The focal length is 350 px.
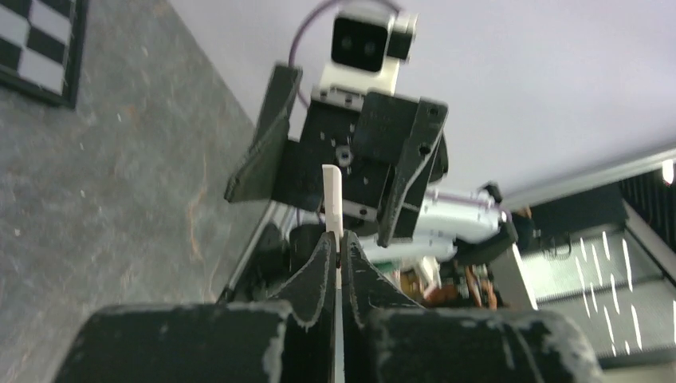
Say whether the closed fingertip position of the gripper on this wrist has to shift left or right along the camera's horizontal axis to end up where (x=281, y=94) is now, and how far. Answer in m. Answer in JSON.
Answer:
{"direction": "left", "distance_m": 0.041}

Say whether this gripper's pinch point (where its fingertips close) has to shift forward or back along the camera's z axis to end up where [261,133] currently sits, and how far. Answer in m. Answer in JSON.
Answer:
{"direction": "forward", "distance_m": 0.069}

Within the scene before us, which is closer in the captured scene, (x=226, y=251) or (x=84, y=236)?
(x=84, y=236)

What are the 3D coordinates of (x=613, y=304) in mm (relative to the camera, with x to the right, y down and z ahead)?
(3106, 1287, 3922)

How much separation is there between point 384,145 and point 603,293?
5032 millimetres

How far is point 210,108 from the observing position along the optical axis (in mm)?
625

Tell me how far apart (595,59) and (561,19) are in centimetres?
10.3

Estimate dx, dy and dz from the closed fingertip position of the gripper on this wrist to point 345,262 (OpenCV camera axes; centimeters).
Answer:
(0.3, 0.3, -4.6)

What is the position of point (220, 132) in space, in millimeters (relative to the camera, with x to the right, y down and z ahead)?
(-225, -110, 628)

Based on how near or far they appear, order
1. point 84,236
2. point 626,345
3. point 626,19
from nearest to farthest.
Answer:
point 84,236 → point 626,19 → point 626,345

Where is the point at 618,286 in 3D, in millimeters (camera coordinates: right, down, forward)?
(3235, 1110, 4013)

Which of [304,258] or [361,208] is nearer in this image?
[361,208]

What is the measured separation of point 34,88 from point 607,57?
33.37 inches

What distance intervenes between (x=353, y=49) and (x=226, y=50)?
518 millimetres

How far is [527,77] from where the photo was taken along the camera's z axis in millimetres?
652

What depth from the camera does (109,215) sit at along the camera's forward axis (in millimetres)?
390

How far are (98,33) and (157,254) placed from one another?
30.9 cm

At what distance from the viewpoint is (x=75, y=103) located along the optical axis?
0.377 metres

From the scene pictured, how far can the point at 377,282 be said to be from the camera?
0.088 meters

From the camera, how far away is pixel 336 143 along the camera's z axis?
26.4 cm

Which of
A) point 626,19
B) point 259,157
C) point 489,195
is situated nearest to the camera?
point 259,157

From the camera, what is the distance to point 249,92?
0.728 metres

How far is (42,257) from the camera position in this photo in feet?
1.052

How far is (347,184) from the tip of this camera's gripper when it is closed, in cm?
11.4

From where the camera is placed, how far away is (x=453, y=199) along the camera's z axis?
448 millimetres

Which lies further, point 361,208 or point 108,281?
point 108,281
